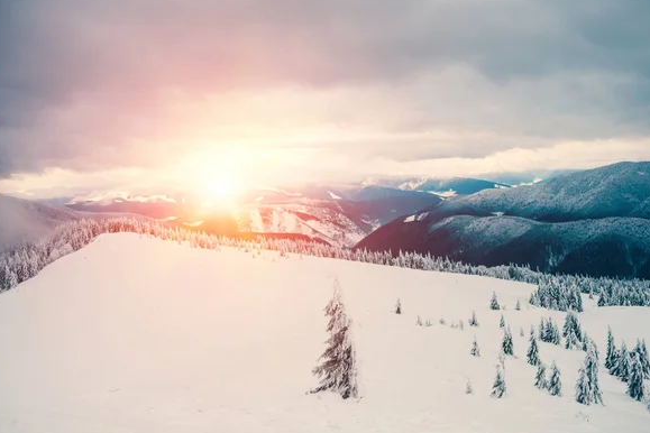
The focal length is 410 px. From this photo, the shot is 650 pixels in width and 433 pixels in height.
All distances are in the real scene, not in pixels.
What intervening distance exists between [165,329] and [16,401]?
67.6ft

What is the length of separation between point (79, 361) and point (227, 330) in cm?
1552

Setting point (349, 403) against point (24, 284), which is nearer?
point (349, 403)

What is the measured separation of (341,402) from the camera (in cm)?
2608

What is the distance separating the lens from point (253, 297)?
66.1 metres

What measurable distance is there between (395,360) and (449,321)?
101 feet

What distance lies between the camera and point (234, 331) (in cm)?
4940

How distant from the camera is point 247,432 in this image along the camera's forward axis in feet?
69.7

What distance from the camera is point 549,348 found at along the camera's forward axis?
47977 millimetres

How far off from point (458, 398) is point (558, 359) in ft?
70.3

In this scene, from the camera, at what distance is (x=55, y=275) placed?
2882 inches

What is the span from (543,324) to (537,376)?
25.4 metres

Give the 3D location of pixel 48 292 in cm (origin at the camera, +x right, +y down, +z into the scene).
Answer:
(-4353, 1203, 6510)

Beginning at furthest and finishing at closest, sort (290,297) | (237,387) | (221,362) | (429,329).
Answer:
(290,297) → (429,329) → (221,362) → (237,387)

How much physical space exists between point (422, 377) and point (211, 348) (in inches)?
869

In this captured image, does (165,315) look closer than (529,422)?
No

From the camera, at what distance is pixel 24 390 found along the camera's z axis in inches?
1287

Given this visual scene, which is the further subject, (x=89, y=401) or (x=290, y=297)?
(x=290, y=297)

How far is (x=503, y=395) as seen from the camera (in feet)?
95.7

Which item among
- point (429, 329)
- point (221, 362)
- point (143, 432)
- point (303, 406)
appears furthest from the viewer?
point (429, 329)

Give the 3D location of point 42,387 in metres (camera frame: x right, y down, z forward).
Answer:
(-22.81, 13.85, 33.30)

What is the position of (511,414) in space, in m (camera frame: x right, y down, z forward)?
(11.68, 12.45, 25.59)

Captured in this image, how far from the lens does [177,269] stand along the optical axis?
7883 cm
